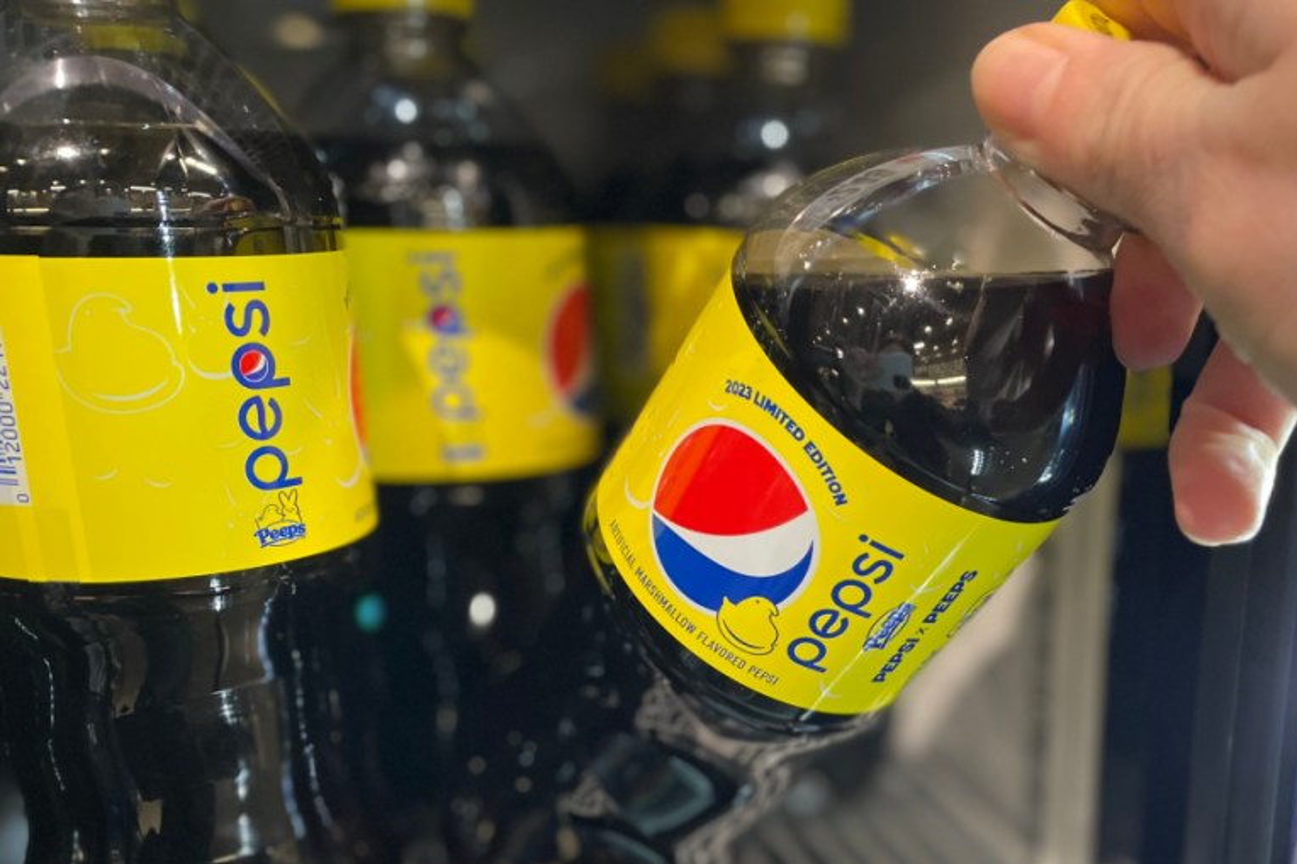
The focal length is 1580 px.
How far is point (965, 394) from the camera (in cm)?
29.5
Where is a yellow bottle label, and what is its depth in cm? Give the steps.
Location: (788, 533)
Endpoints: (635, 423), (941, 645)
Apparent size = sqrt((941 - 635)^2 + (645 - 423)^2) = 378 px
Actual size ≈ 6.9 cm
Depth = focal length * actual size / apparent size = 1580 * 6.9 / 378 = 28.8 cm
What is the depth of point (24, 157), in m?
0.279
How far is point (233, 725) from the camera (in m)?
0.323
